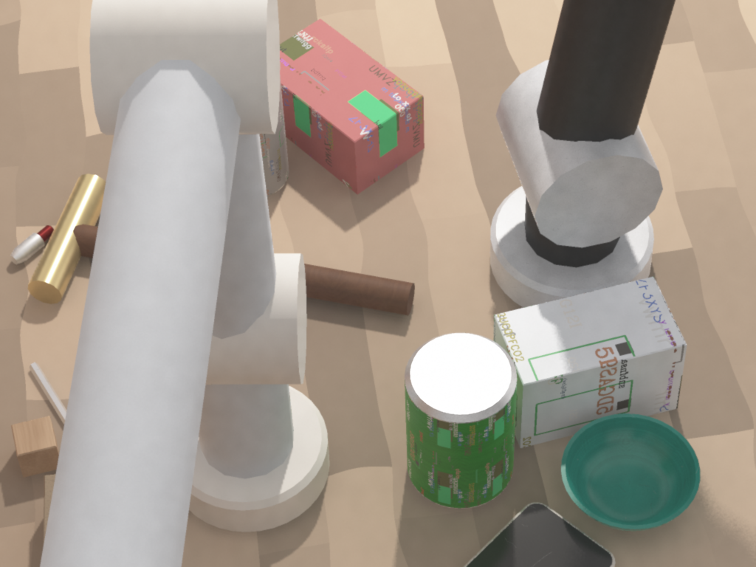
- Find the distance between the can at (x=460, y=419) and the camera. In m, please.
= 1.28
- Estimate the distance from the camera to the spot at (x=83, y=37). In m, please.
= 1.67
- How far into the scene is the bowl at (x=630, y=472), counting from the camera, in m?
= 1.38
